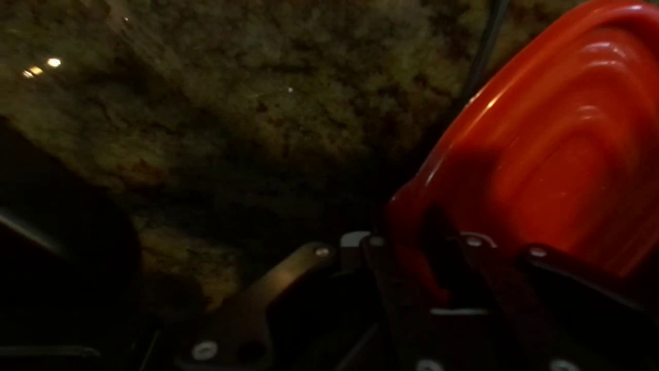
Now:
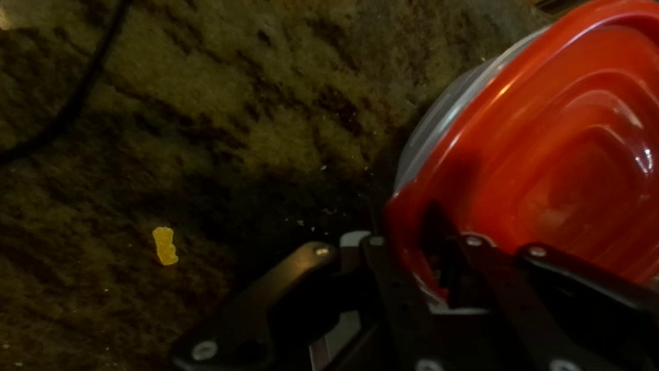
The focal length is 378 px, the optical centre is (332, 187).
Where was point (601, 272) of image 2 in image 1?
on the gripper
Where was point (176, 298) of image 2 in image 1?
hidden
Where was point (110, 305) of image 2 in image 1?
hidden
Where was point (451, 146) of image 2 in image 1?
moved
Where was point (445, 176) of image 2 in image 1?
moved
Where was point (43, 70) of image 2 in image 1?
[400, 127]
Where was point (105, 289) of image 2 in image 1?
hidden
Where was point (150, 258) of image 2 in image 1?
hidden
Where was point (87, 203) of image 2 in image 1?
hidden
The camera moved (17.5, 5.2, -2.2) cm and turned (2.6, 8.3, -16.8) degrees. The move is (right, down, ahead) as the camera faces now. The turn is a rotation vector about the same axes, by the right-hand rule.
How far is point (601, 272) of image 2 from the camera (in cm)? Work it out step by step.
Match in image 1: it moves with the camera, so can't triangulate
Depth by eye ≈ 11.0 cm
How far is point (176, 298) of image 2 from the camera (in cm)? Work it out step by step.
Match in image 1: hidden, so can't triangulate
Depth by eye ≈ 29.7 cm
